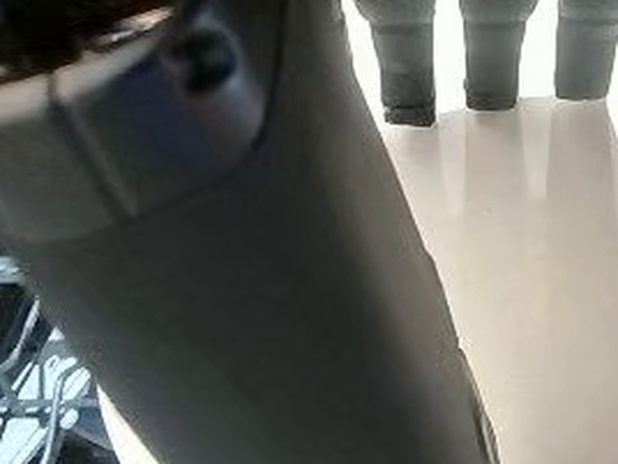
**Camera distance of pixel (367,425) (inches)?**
3.0 inches or so.

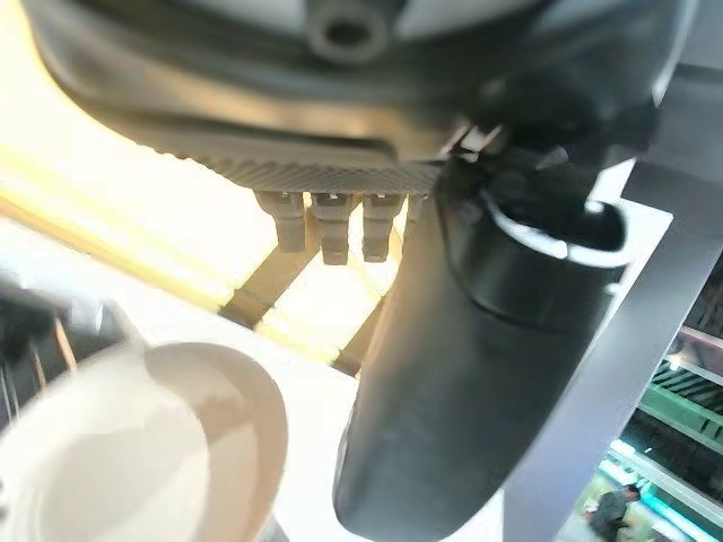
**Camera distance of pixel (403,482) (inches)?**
3.2 inches or so.

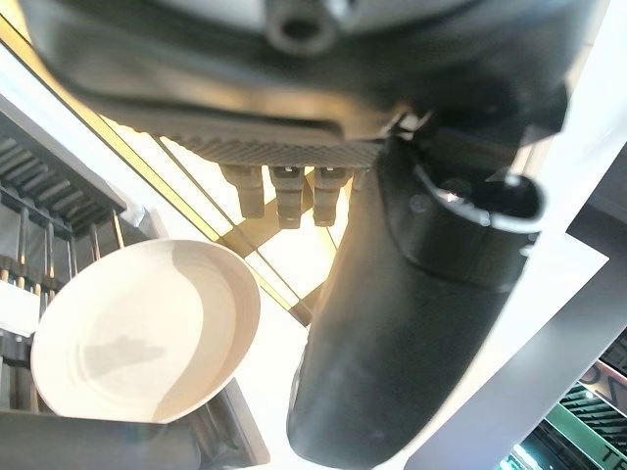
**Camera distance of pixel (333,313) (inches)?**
2.9 inches or so.

